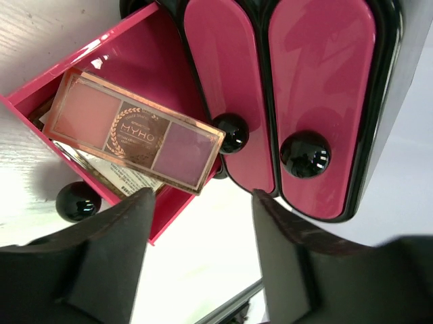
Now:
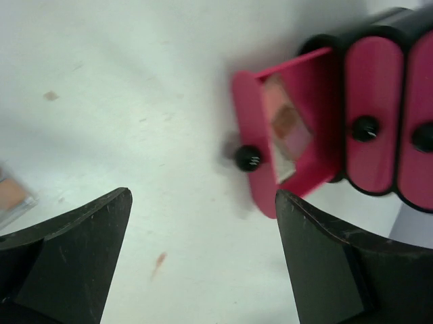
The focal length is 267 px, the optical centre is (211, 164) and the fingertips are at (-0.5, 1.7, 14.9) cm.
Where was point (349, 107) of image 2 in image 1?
[207, 97]
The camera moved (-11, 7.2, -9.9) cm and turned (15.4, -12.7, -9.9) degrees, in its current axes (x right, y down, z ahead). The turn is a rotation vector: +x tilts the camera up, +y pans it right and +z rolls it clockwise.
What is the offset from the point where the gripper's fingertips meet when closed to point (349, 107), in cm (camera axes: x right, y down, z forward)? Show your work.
In image 1: (207, 97)
Lens distortion: small
Corrected for the turn = (207, 97) rotated by (-15.4, 12.7, 9.9) degrees = (272, 175)
Disparity in x = 272 - 349 = -77 px
Pixels from centre = 272 - 211 = 61 px
Depth = (focal length × move right - pixels from centre × move ahead) / disparity = (267 × (-11) - 61 × (-9.9)) / (-77) = (-2937 - (-603.9)) / (-77) = -2333.1 / (-77) = 30.3 cm
Right of the camera ≈ 15.8 cm
Down from the camera ≈ -6.6 cm
From the fingertips = (right, down, depth) - fingertips = (15.8, -6.6, 30.3) - (-0.5, 1.7, 14.9) = (16.3, -8.3, 15.4) cm
If I closed now, would that point be between the fingertips? no
